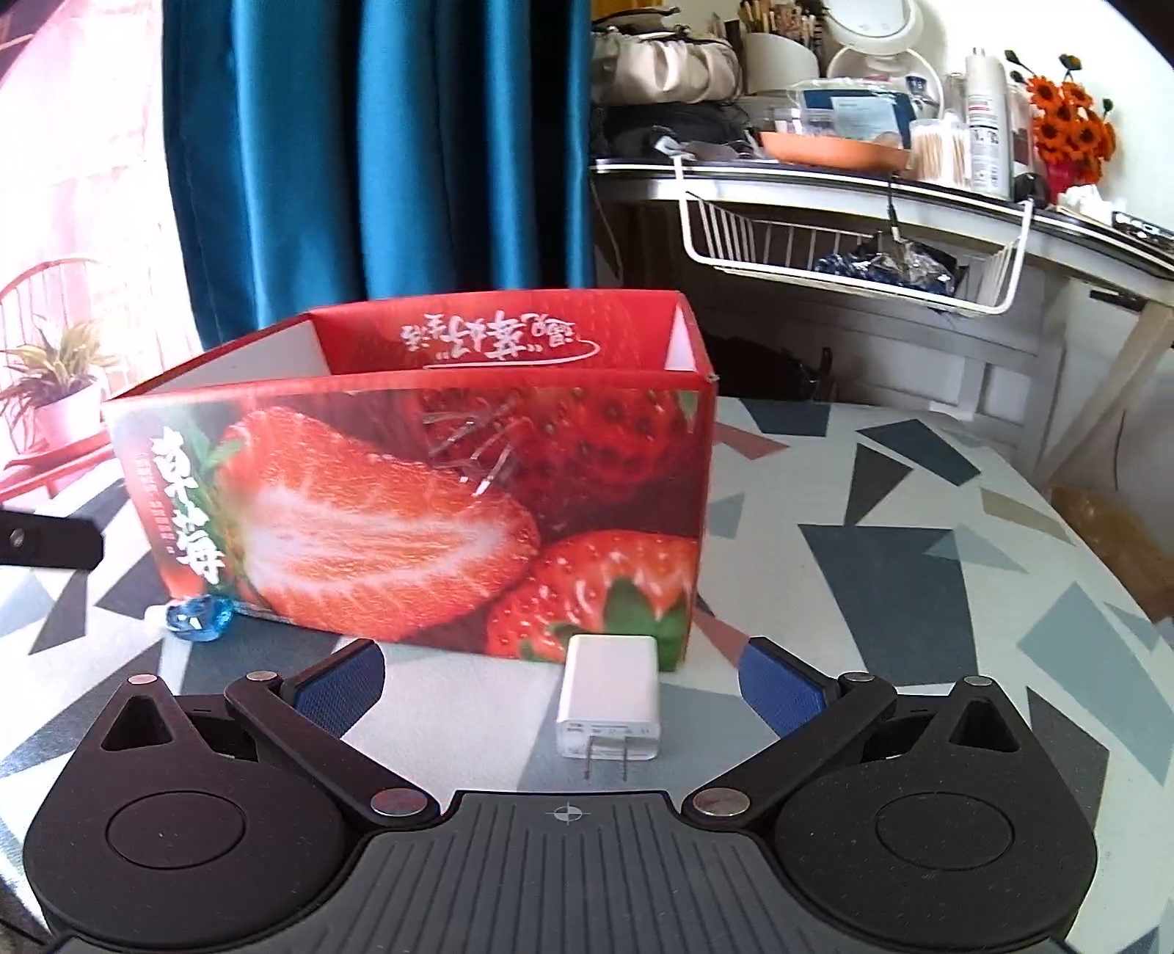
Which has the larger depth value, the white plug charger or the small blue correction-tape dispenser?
the small blue correction-tape dispenser
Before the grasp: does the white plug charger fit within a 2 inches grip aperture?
yes
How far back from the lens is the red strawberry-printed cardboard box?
8.0 inches
